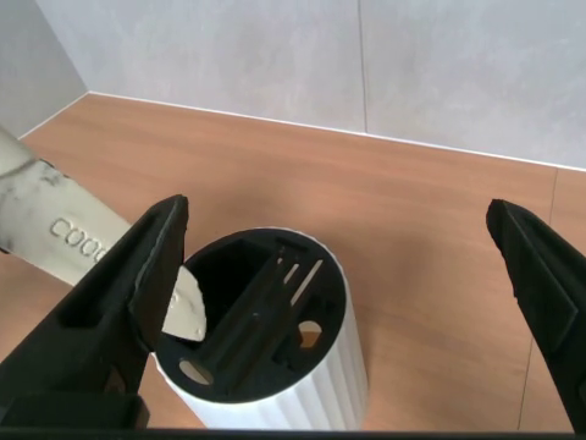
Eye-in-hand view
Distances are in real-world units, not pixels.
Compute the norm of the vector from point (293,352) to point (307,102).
580 mm.
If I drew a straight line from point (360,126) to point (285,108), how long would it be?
156 mm.
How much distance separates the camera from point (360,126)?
733 mm.
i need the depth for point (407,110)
664 mm.
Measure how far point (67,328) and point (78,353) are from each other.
9 mm.
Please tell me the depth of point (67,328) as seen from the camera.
75 mm.
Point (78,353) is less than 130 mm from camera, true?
Yes.
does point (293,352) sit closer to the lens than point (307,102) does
Yes.
